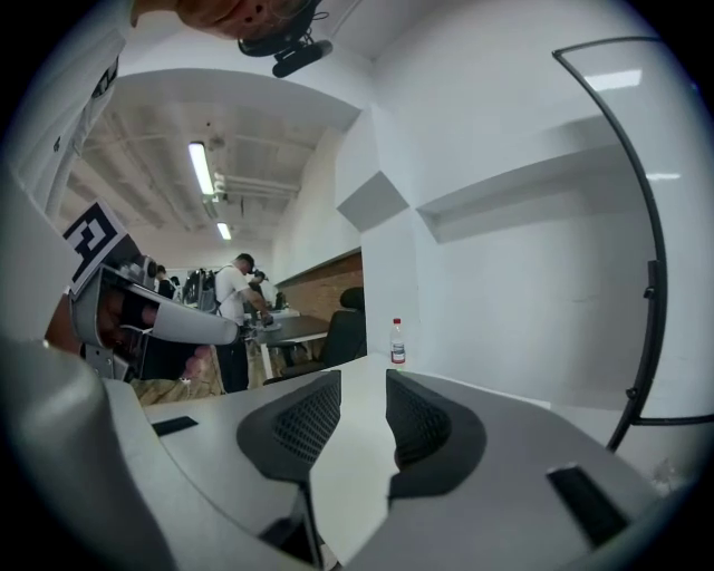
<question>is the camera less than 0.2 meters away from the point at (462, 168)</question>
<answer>No.</answer>
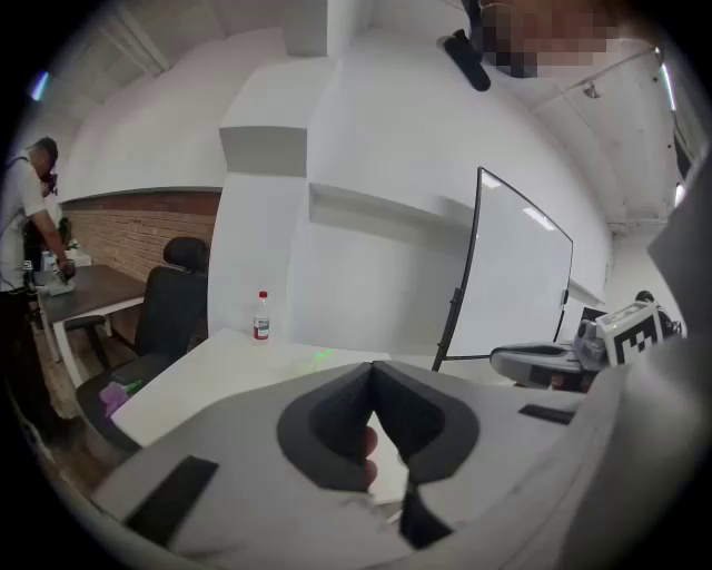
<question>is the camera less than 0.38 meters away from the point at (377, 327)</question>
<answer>No.</answer>
